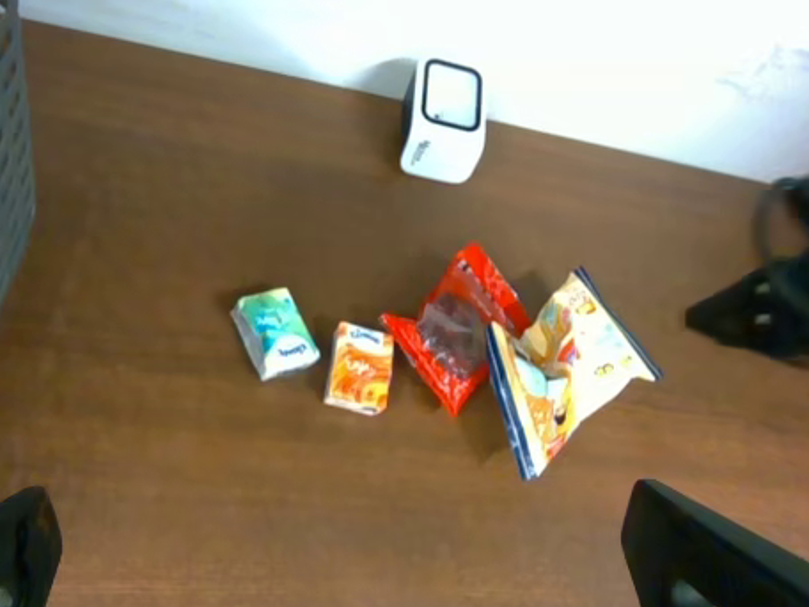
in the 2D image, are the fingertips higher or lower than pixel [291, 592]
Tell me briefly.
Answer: The fingertips are higher in the 2D image.
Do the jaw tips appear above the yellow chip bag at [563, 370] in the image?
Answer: No.
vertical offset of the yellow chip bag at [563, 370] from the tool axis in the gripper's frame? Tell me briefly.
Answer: Move 19.5 cm down.
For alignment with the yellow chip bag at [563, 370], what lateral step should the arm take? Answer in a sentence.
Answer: Measured left/right from the fingertips, the yellow chip bag at [563, 370] sits 18.9 cm to the right.
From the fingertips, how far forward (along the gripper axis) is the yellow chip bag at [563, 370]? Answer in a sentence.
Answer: Counting only the direction the gripper points, the yellow chip bag at [563, 370] is ahead of the jaw tips by 35.8 cm.
